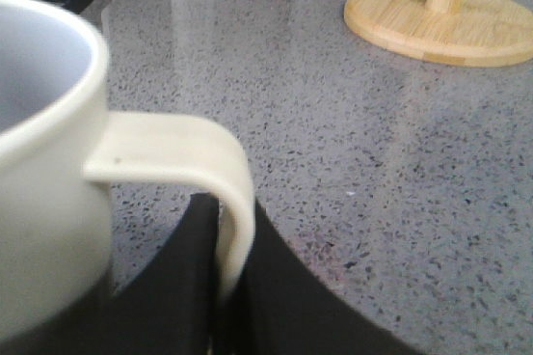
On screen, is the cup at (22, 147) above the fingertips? Yep.
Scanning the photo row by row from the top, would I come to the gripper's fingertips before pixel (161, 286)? Yep.
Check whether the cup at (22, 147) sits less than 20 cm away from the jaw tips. Yep.
